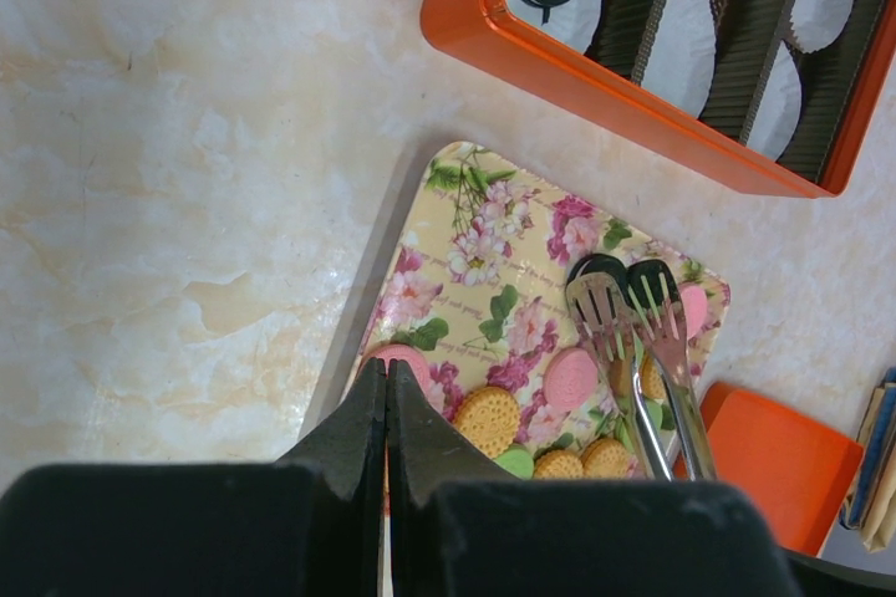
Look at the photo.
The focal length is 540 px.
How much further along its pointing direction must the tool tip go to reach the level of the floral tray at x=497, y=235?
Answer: 15.0 cm.
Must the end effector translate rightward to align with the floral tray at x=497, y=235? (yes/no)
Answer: Yes.
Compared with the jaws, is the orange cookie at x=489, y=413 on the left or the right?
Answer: Right.
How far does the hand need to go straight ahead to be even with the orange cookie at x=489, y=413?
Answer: 7.8 cm.
